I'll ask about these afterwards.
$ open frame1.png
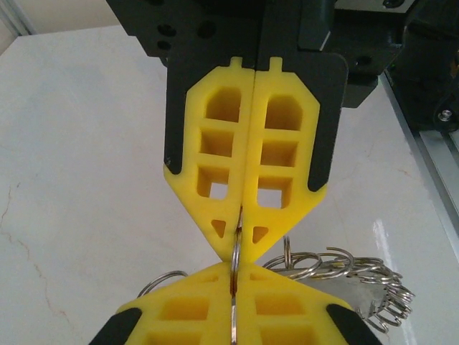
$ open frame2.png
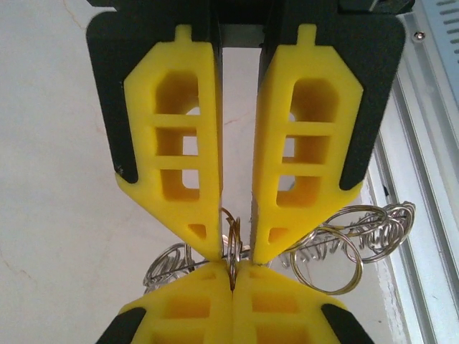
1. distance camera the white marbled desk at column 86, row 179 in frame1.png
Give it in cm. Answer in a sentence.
The camera sees the white marbled desk at column 86, row 179 in frame1.png at a depth of 34.7 centimeters.
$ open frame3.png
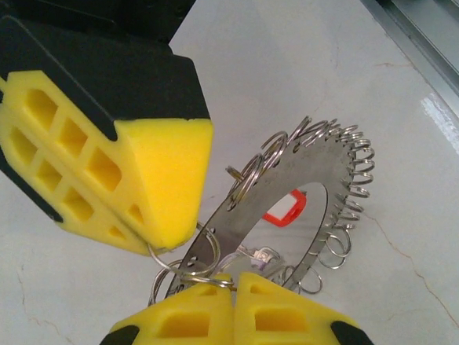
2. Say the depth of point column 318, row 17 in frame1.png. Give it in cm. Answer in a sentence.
The depth at point column 318, row 17 in frame1.png is 7.8 centimeters.
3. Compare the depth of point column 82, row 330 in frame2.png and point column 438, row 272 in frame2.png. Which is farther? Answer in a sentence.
Between point column 82, row 330 in frame2.png and point column 438, row 272 in frame2.png, the object deeper in the scene is point column 82, row 330 in frame2.png.
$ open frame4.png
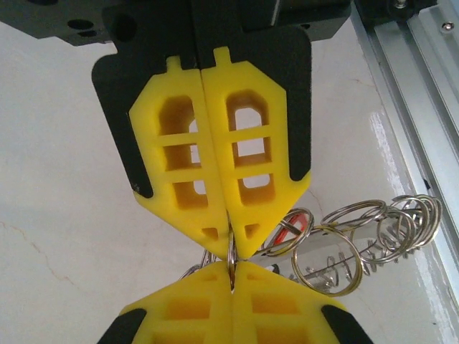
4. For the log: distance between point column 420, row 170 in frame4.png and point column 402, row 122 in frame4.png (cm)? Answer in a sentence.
A string stretched from point column 420, row 170 in frame4.png to point column 402, row 122 in frame4.png would measure 4.8 centimeters.
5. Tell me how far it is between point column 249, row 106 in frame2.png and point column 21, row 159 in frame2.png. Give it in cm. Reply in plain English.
Straight-line distance, point column 249, row 106 in frame2.png to point column 21, row 159 in frame2.png: 26.1 centimeters.
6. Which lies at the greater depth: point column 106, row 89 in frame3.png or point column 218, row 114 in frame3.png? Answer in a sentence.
Of point column 106, row 89 in frame3.png and point column 218, row 114 in frame3.png, the more distant from the viewpoint is point column 218, row 114 in frame3.png.
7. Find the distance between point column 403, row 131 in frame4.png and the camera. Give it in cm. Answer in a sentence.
The camera sees point column 403, row 131 in frame4.png at a depth of 25.2 centimeters.
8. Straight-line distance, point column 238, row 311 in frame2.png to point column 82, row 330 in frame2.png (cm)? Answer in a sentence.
The distance of point column 238, row 311 in frame2.png from point column 82, row 330 in frame2.png is about 27.1 centimeters.
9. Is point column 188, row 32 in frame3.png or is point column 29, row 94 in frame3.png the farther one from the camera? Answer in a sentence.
Of point column 188, row 32 in frame3.png and point column 29, row 94 in frame3.png, the one farther from the camera is point column 188, row 32 in frame3.png.
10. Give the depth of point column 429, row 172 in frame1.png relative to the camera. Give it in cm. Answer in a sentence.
Point column 429, row 172 in frame1.png lies at roughly 29.1 centimeters from the camera.
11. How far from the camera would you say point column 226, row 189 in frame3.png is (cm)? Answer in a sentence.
Point column 226, row 189 in frame3.png is at a depth of 27.8 centimeters.
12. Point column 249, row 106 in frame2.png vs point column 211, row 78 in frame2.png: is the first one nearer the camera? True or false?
false
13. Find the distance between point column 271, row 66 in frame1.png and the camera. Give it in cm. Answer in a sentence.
The depth of point column 271, row 66 in frame1.png is 8.0 centimeters.
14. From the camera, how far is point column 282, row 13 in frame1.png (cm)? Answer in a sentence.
Point column 282, row 13 in frame1.png is at a depth of 7.8 centimeters.
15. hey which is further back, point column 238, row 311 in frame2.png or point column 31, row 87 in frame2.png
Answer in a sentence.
When point column 238, row 311 in frame2.png and point column 31, row 87 in frame2.png are compared by camera distance, the farther is point column 31, row 87 in frame2.png.
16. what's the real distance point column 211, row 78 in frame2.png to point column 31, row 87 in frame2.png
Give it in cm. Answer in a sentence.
Point column 211, row 78 in frame2.png and point column 31, row 87 in frame2.png are 36.9 centimeters apart.
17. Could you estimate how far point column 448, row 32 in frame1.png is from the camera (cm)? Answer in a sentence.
The photo places point column 448, row 32 in frame1.png at a depth of 28.6 centimeters.
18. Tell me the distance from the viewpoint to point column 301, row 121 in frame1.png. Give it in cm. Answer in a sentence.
Point column 301, row 121 in frame1.png has a depth from the camera of 8.3 centimeters.
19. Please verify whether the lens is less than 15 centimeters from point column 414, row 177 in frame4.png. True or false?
false
